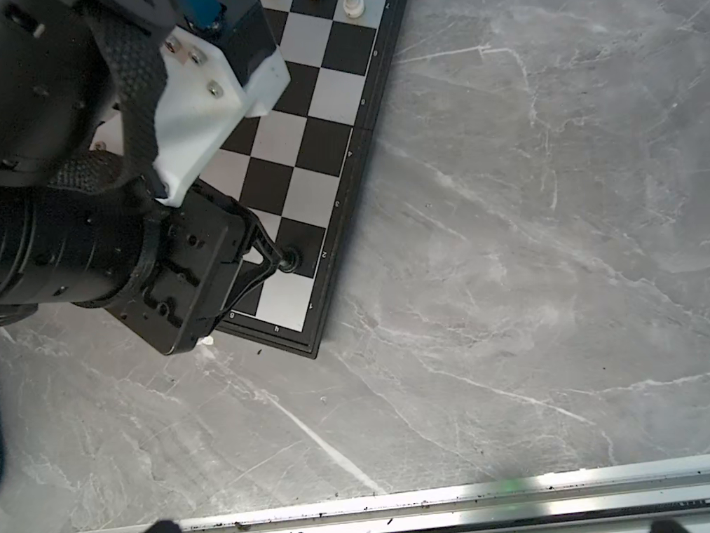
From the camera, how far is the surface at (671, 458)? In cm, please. 28.8 cm
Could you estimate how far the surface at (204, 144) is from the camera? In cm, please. 21.9 cm
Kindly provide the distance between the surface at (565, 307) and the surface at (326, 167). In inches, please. 7.7 in
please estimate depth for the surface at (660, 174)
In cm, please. 30.9 cm
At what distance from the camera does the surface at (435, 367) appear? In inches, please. 13.2 in
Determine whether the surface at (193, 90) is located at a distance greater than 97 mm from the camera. yes
